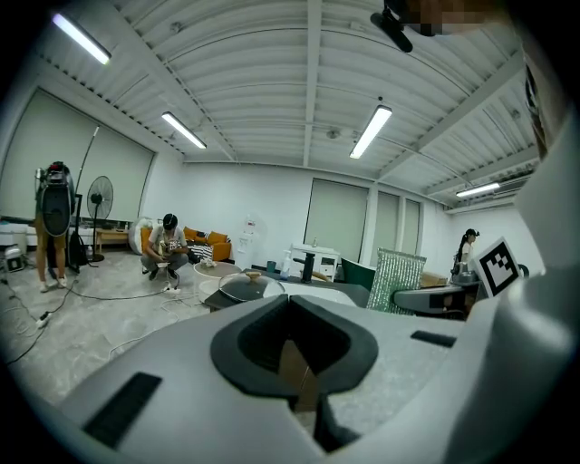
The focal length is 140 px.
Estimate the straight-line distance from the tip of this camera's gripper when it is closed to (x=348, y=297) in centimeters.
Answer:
69.7

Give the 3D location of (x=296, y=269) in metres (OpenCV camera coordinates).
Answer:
(0.173, 0.828, 2.765)

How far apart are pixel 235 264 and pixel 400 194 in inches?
189.50

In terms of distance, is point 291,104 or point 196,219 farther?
point 196,219

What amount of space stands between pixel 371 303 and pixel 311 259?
2.056ft

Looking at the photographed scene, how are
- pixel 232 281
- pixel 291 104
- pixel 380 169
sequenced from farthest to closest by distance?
1. pixel 380 169
2. pixel 291 104
3. pixel 232 281

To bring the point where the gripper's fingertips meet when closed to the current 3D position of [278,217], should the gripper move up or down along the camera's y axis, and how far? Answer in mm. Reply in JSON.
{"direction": "up", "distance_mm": 345}

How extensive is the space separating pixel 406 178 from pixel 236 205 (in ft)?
15.014

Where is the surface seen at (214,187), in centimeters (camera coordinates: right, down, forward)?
(-203.8, -117.7, 340.4)

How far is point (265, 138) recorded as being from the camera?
8.165 feet

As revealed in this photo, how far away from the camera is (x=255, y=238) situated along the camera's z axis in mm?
3269

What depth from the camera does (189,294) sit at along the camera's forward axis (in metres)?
1.502

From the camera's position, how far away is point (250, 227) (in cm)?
303.1

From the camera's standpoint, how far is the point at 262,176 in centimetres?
337.3

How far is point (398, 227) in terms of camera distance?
10.660ft

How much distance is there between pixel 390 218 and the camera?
3311 mm

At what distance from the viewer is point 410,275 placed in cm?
17.2

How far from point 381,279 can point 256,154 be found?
12.210 feet

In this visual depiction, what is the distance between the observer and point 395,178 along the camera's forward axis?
9.911 feet

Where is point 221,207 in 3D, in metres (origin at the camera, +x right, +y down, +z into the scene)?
(-1.767, -0.602, 3.376)

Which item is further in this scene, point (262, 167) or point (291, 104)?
point (262, 167)

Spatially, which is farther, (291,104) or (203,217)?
(203,217)

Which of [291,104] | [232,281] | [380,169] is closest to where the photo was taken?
[232,281]

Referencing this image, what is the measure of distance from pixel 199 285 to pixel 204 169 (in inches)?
136.76

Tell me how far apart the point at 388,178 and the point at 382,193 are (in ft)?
1.536

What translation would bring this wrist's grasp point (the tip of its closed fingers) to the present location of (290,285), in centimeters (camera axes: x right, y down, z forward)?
(0.3, 25.6, 61.0)

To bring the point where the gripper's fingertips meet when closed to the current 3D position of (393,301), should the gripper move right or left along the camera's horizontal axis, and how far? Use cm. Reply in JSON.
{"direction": "right", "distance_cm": 15.1}
